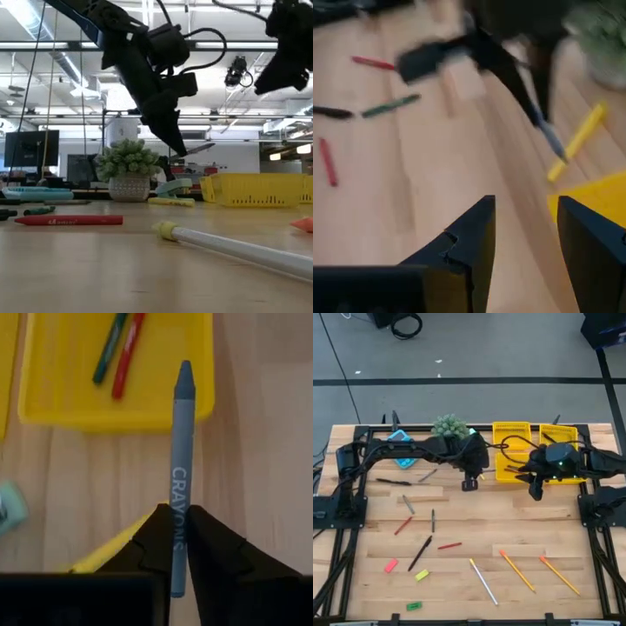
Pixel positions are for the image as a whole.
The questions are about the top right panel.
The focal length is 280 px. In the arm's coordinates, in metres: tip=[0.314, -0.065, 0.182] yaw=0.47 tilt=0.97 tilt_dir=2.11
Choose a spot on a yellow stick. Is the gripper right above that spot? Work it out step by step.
Yellow stick: pixel (580, 138)
Going straight down, the gripper lands at: (535, 293)
Error right in the image ≈ 0.063 m
Error up in the image ≈ 0.169 m
Image right, in the arm's axes = (cos(yaw), sin(yaw)) = (cos(0.47), sin(0.47)) = (0.892, 0.453)
Image up, in the arm's axes = (-sin(yaw), cos(yaw)) = (-0.453, 0.892)
Move = error right · image right + error up · image up = 0.063 · (0.892, 0.453) + 0.169 · (-0.453, 0.892) = (-0.020, 0.179) m
New position = tip + move = (0.314, -0.065) + (-0.020, 0.179) = (0.294, 0.114) m
Length of the move = √((-0.020)² + 0.179²) = 0.180 m
Lined up (within 0.02 m)? 0.180 ≥ 0.02, so no
